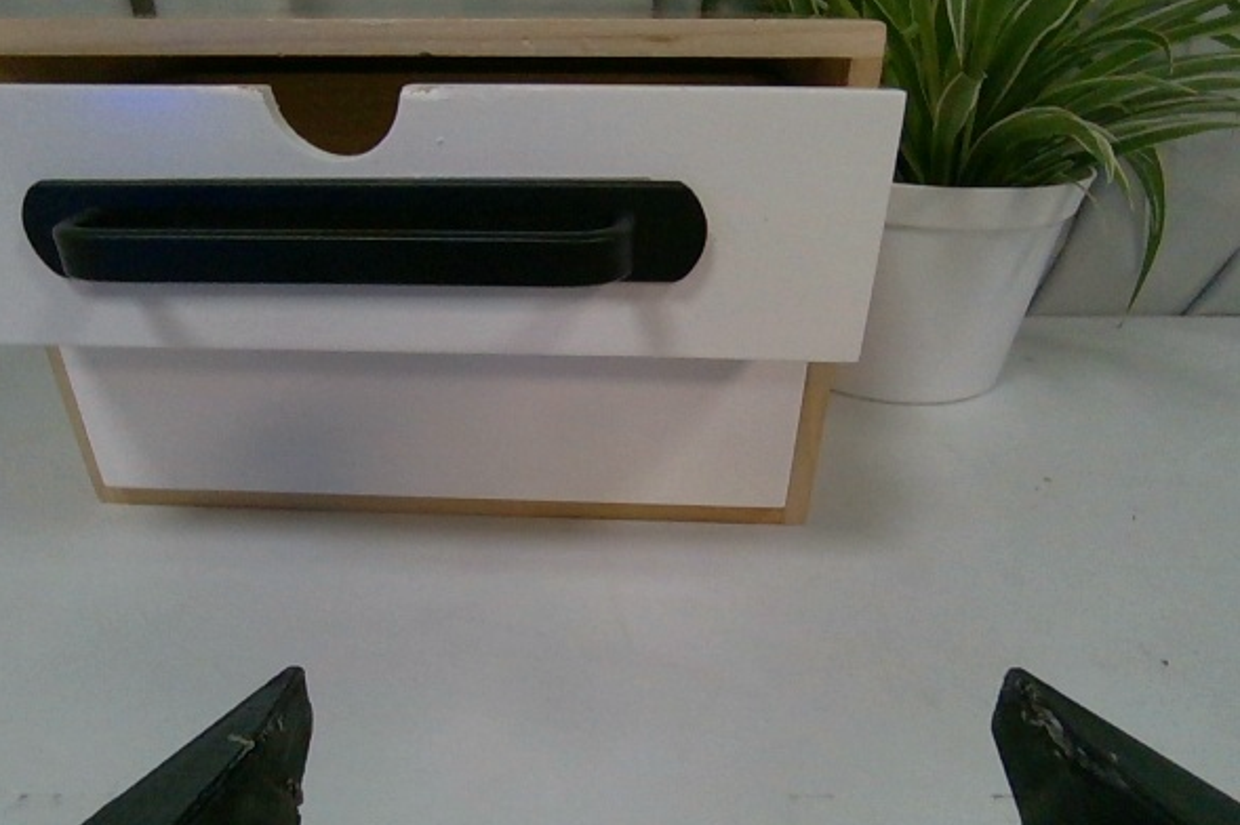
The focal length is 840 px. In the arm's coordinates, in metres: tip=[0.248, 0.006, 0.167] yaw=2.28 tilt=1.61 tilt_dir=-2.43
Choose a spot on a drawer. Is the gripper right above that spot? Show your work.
Drawer: pixel (780, 217)
Where the gripper would land: below the picture
Offset right in the picture ≈ 0.054 m
Offset up in the picture ≈ 0.180 m
Picture right, in the arm's axes = (cos(yaw), sin(yaw)) = (cos(2.28), sin(2.28)) = (-0.651, 0.759)
Picture up, in the arm's axes = (-sin(yaw), cos(yaw)) = (-0.759, -0.651)
Move = offset right × picture right + offset up × picture up = 0.054 × (-0.651, 0.759) + 0.180 × (-0.759, -0.651) = (-0.172, -0.076) m
New position = tip + move = (0.248, 0.006) + (-0.172, -0.076) = (0.076, -0.070) m
Length of the move = √((-0.172)² + (-0.076)²) = 0.188 m
Lined up (within 0.02 m)? 0.188 ≥ 0.02, so no
